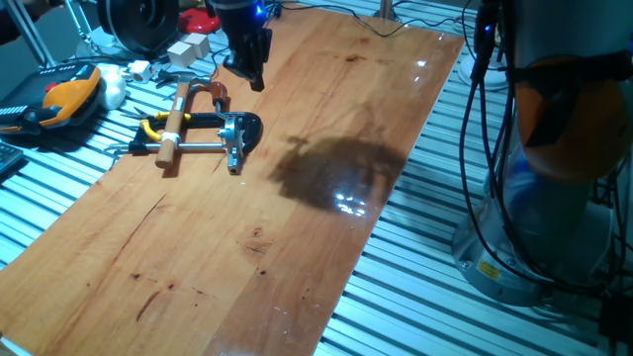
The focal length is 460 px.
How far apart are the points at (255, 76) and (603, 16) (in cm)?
53.7
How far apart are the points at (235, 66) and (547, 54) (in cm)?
46.4
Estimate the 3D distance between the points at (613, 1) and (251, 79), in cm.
54.9
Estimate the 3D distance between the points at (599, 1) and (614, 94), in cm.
9.3
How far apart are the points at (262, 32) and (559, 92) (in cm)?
49.7
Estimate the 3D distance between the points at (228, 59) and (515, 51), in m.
0.440
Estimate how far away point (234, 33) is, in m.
0.727
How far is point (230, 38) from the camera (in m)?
0.737
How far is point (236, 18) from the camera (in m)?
0.708
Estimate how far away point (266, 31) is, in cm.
81.0
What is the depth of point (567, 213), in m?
0.646
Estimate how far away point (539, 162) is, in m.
0.520
